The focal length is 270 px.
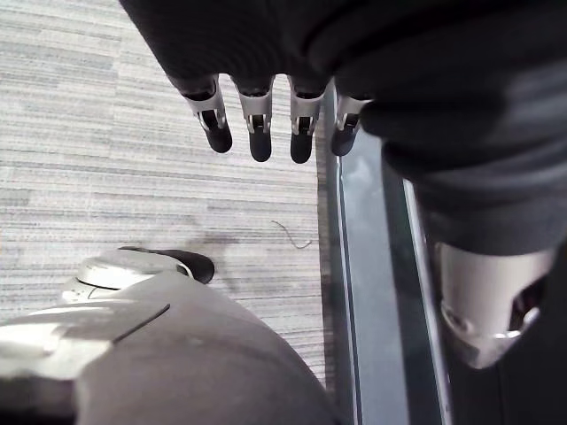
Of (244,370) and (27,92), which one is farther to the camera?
(27,92)

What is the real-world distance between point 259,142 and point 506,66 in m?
0.134

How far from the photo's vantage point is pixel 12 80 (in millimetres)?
541

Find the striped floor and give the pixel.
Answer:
(134, 177)

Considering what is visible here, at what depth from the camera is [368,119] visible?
0.235 feet

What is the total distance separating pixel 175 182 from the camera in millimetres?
580

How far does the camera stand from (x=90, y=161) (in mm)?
546

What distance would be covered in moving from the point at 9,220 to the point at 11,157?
0.409 ft

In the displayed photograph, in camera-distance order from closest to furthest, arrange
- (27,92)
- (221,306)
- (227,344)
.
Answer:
(227,344) < (221,306) < (27,92)

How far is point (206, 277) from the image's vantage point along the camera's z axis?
0.544 m

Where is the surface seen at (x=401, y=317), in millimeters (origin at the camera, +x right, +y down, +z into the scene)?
(202, 177, 498)

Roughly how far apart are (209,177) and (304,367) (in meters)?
0.530

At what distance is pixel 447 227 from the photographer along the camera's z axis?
0.069m

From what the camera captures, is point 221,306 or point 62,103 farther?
point 62,103

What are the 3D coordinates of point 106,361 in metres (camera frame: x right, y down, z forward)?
(-0.061, 0.046, 0.088)

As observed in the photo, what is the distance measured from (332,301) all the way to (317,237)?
149 mm

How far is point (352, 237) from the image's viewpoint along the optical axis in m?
0.515

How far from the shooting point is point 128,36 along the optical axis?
62.5 centimetres
